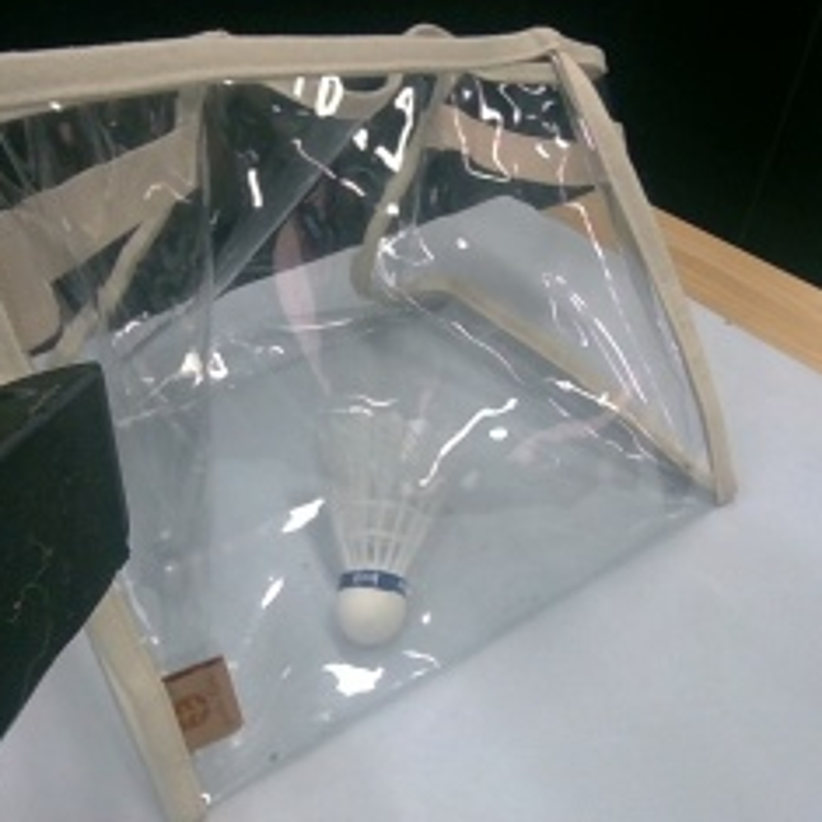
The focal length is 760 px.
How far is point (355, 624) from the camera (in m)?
0.280
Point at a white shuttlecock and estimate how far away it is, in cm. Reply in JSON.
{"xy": [386, 487], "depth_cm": 34.2}
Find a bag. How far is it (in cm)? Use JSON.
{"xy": [271, 218], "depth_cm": 35.3}
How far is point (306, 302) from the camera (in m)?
0.414
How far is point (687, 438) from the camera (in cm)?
34.8
